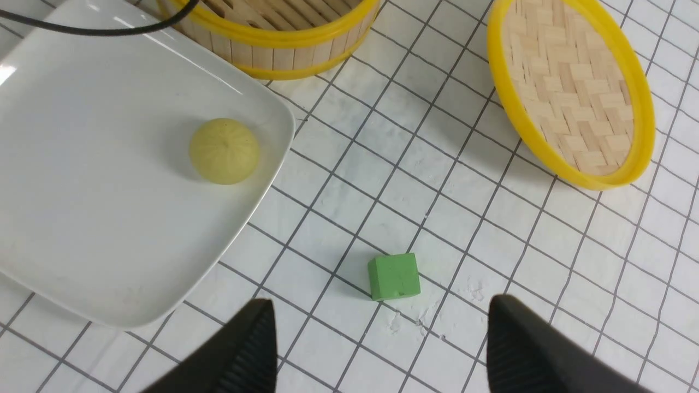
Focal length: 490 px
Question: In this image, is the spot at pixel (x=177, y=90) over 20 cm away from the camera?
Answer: yes

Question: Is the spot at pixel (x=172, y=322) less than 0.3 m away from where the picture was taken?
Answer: no

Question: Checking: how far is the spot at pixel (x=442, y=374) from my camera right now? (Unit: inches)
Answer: ~16.6 in

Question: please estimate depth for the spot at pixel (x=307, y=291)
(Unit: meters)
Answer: ~0.423 m

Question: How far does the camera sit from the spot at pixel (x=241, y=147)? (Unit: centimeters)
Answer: ~40.9 cm

